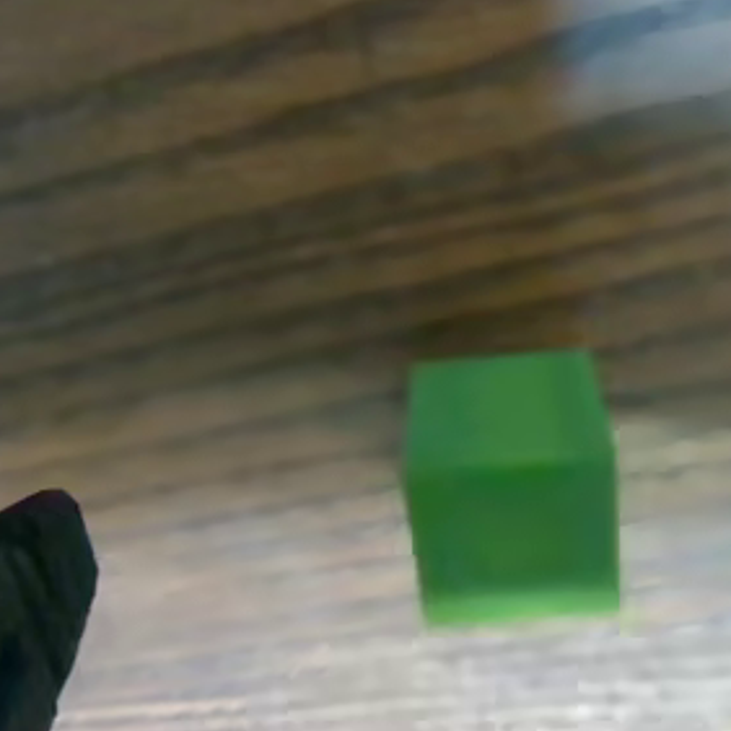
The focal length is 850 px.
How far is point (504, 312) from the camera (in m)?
0.120
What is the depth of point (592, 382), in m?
0.115
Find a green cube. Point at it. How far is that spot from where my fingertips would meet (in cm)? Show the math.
Where the fingertips would meet: at (493, 544), depth ≈ 9.9 cm
Green cube: at (509, 454), depth ≈ 10.1 cm
Forward = object depth − fingertip depth = 10.1 − 9.9 = 0.2 cm
Right of the fingertips ≈ 0.2 cm
Down from the fingertips ≈ -1.0 cm
Straight-line distance = √(forward² + right² + down²) = √(0.2² + 0.2² + (-1.0)²) = 1.0 cm
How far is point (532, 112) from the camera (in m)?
0.110
